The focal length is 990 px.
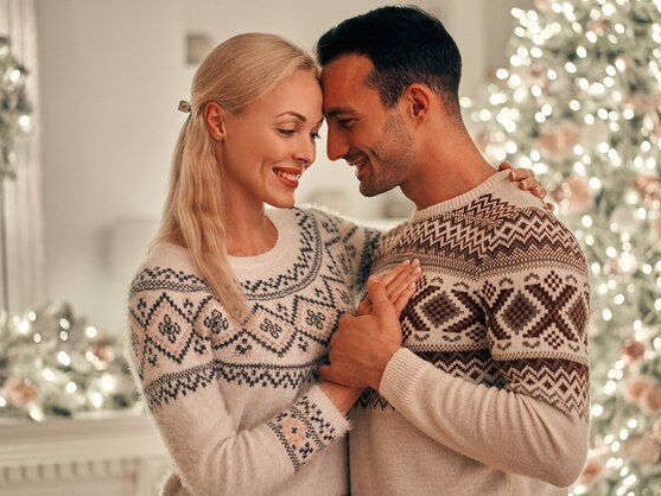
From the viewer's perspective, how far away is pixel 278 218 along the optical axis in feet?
6.78

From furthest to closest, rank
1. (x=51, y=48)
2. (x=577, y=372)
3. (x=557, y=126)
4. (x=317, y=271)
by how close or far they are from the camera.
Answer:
(x=51, y=48)
(x=557, y=126)
(x=317, y=271)
(x=577, y=372)

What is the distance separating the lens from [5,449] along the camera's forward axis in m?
3.46

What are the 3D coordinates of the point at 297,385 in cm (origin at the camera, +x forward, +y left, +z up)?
(186, 6, -26)

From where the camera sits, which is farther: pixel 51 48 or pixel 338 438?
pixel 51 48

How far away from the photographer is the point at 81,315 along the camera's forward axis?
451 centimetres

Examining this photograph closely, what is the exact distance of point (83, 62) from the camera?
4.49 metres

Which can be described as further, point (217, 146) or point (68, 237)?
point (68, 237)

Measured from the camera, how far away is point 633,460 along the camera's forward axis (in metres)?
3.43

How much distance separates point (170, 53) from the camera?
469 centimetres

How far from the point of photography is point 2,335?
351 cm

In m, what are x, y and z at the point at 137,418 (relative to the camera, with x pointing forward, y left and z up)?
(3.59, 0.70, -0.62)

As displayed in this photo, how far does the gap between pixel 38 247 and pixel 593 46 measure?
245 centimetres

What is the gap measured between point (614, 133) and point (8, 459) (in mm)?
2392

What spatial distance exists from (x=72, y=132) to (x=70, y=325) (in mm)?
1229

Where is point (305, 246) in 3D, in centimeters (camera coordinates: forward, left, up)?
(202, 5, 0)

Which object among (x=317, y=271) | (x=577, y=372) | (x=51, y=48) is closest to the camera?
(x=577, y=372)

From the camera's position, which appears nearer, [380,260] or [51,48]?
[380,260]

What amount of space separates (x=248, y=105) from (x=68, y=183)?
2.82 metres

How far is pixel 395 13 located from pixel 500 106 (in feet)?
5.44

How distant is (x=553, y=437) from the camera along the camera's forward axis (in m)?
1.63

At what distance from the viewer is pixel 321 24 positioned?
212 inches

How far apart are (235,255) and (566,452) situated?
71 centimetres
